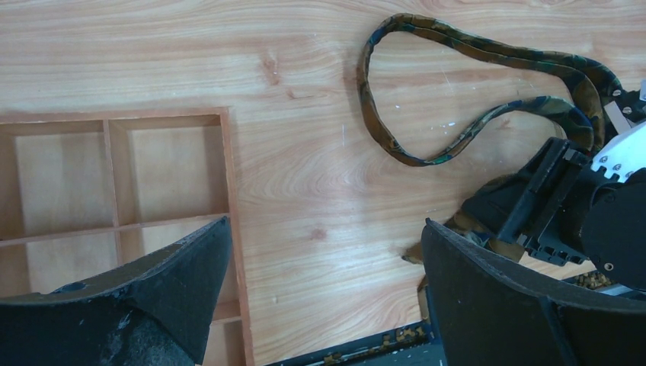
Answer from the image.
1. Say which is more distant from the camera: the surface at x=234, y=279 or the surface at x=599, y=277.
the surface at x=599, y=277
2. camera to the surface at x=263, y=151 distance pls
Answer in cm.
approximately 32.0 cm
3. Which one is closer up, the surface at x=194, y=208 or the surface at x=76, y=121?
the surface at x=76, y=121
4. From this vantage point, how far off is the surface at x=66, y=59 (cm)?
approximately 27.8 cm
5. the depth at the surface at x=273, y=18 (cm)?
approximately 32.6 cm
